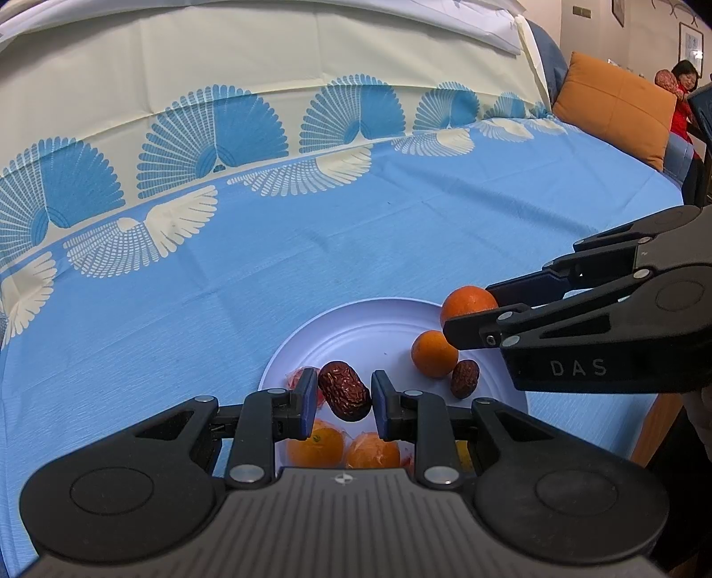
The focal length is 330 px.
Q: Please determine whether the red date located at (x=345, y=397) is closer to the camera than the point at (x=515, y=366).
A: no
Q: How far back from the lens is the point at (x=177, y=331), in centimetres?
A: 30.9 centimetres
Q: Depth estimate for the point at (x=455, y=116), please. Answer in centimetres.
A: 77.2 centimetres
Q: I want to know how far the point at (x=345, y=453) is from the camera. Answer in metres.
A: 0.198 metres
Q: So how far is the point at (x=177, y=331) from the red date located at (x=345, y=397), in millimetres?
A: 238 millimetres
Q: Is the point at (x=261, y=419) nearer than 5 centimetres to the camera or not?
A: no
